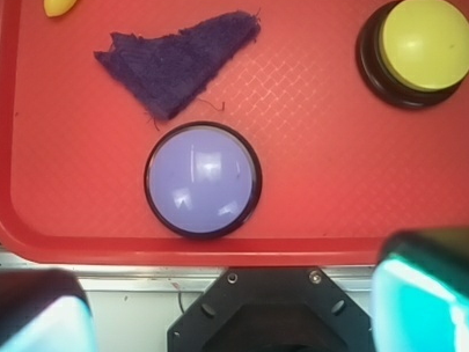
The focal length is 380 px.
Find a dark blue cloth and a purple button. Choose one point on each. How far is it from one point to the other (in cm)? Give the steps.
Dark blue cloth: at (176, 63), depth ≈ 27.9 cm
Purple button: at (204, 177), depth ≈ 25.4 cm
Offset in the image plane ≈ 8.5 cm
Depth offset = 27.9 - 25.4 = 2.5 cm
Distance = √(offset in the image plane² + depth offset²) = √(8.5² + 2.5²) = 8.9 cm
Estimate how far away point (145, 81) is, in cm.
27.6
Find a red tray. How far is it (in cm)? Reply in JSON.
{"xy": [14, 196], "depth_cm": 28.5}
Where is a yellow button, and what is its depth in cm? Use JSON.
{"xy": [422, 48], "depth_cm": 26.5}
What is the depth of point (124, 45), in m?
0.277
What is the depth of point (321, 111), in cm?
29.4
